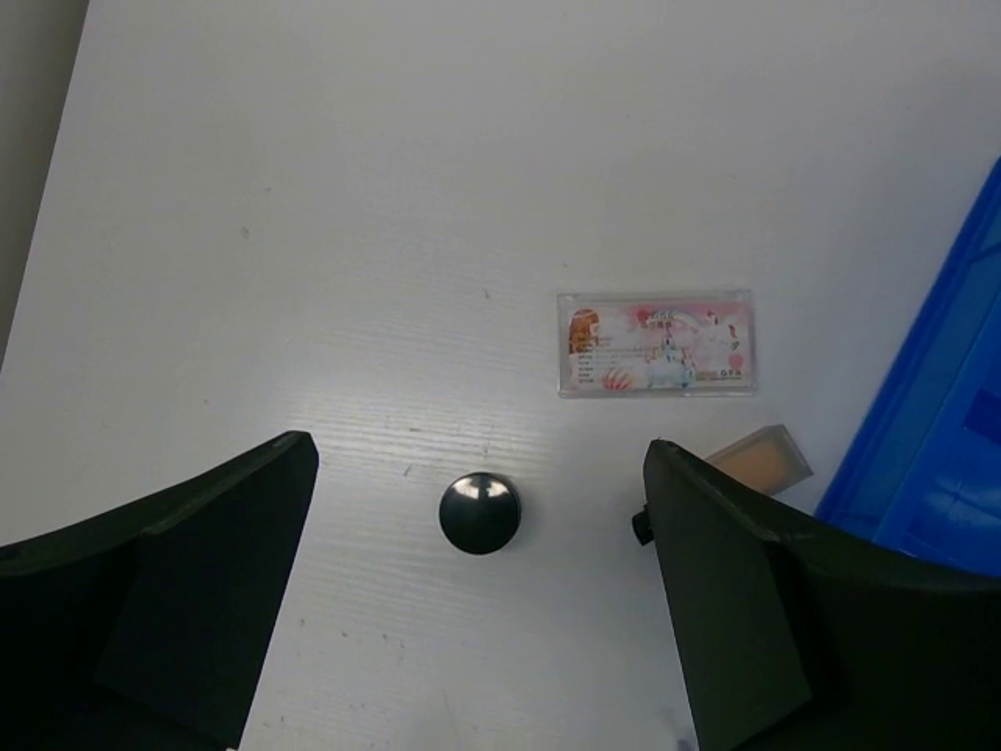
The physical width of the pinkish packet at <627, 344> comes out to 6.0cm.
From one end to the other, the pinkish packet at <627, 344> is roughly 11.5cm.
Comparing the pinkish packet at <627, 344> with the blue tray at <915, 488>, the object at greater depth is the pinkish packet.
